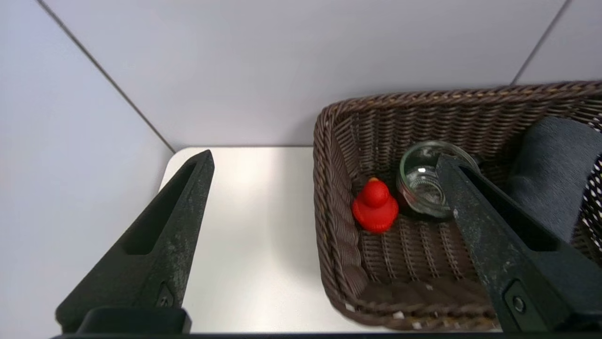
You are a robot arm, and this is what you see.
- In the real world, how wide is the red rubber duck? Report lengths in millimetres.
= 43
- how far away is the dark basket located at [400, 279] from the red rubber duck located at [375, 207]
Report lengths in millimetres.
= 75
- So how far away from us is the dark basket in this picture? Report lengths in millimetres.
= 300
